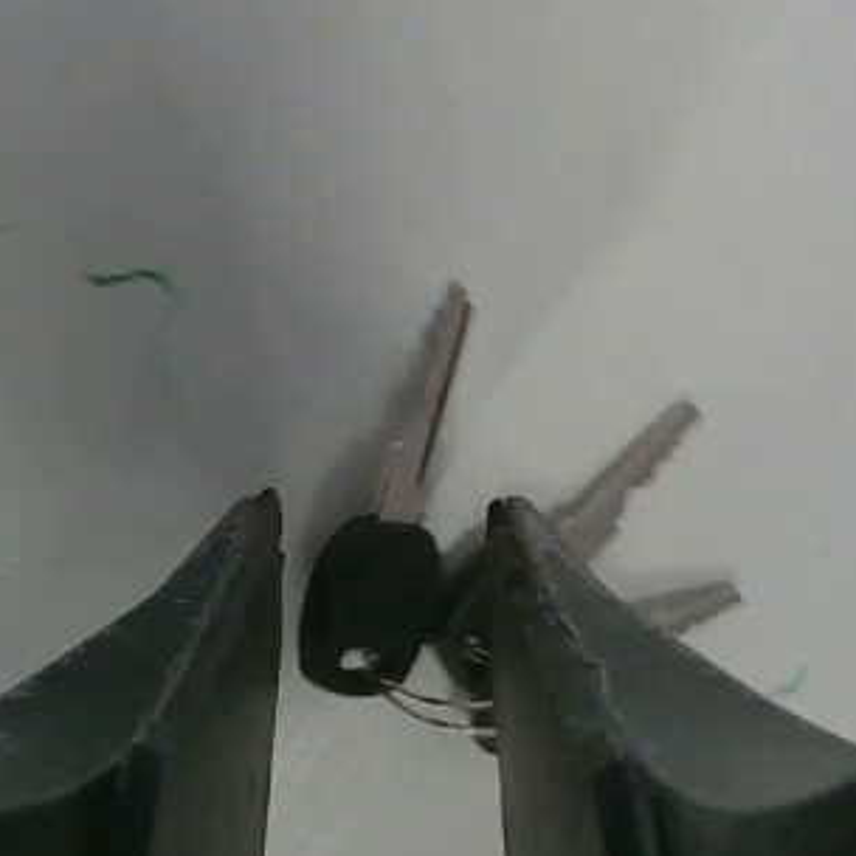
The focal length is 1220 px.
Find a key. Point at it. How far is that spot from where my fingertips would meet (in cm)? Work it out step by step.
Where the fingertips would meet: pixel (383, 519), depth ≈ 15.0 cm
Key: pixel (364, 629), depth ≈ 16.3 cm
Ahead = object depth − fingertip depth = 16.3 − 15.0 = 1.3 cm
Right of the fingertips ≈ -0.3 cm
Down from the fingertips ≈ 1.6 cm
Distance = √(ahead² + right² + down²) = √(1.3² + (-0.3)² + 1.6²) = 2.1 cm
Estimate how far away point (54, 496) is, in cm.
14.3
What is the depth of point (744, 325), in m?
0.19
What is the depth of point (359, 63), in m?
0.15
